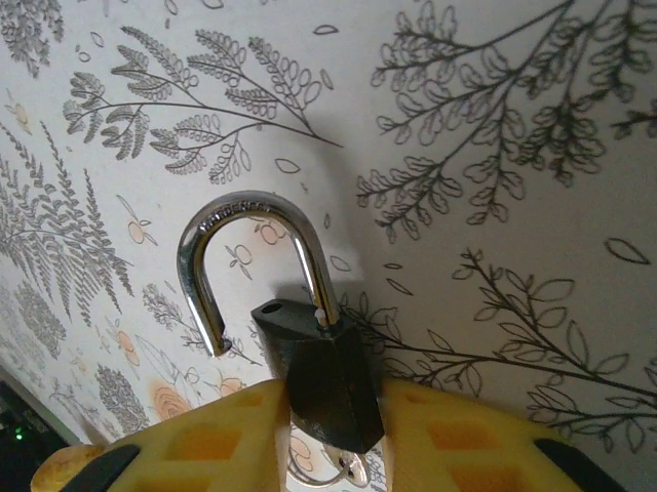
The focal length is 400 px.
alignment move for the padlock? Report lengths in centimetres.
0.5 centimetres to the left, 1.9 centimetres up
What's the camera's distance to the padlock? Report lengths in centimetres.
8.1 centimetres
